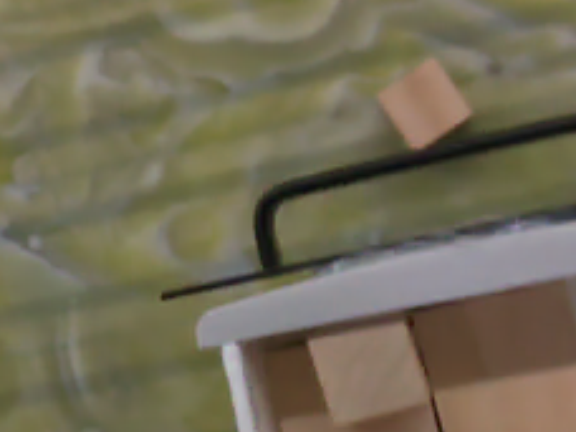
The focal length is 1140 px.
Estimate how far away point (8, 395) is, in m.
0.559
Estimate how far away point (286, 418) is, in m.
0.375
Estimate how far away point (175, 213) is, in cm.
53.9
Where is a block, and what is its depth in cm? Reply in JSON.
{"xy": [365, 354], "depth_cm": 34.2}
